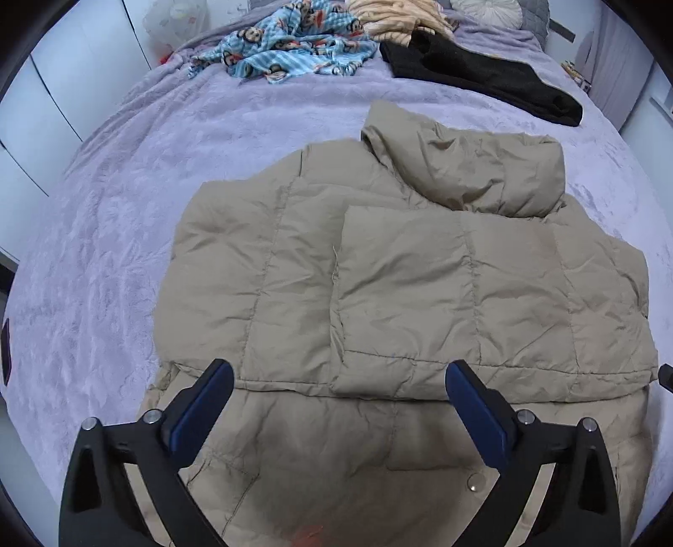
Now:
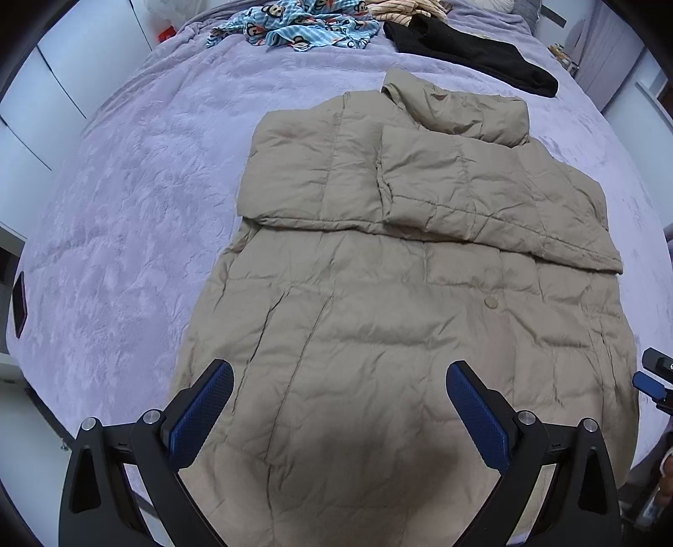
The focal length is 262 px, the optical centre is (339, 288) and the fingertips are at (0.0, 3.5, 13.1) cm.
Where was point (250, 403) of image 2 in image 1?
out of view
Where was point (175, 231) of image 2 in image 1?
[113, 337]
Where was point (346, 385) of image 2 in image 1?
out of view
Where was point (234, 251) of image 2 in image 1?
[159, 389]
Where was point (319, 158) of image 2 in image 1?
[247, 273]
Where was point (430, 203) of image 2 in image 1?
[406, 358]
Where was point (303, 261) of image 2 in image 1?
[224, 427]
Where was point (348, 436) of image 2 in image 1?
out of view
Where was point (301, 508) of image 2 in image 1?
out of view
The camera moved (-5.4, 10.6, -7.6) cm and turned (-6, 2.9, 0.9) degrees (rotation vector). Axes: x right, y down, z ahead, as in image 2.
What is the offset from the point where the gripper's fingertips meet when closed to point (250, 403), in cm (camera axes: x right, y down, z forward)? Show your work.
Same point in image 1: out of view, so can't triangulate
Depth by eye ≈ 17.7 cm
Right of the camera ≈ -6.7 cm
Down from the camera ≈ 8.8 cm
Offset = (right, down, depth) - fingertips = (-6.7, 8.8, 17.7) - (0.0, 3.5, 13.1) = (-6.7, 5.3, 4.6) cm
Is that point where the fingertips would close? no
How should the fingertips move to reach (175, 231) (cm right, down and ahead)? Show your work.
Same point in image 1: (113, 337)
Lens distortion: too large to triangulate
Depth by eye ≈ 26.2 cm
Right of the camera ≈ -19.5 cm
Down from the camera ≈ -6.8 cm
Offset = (right, down, depth) - fingertips = (-19.5, -6.8, 26.2) - (0.0, 3.5, 13.1) = (-19.5, -10.3, 13.1) cm
Is that point where the fingertips would close? no
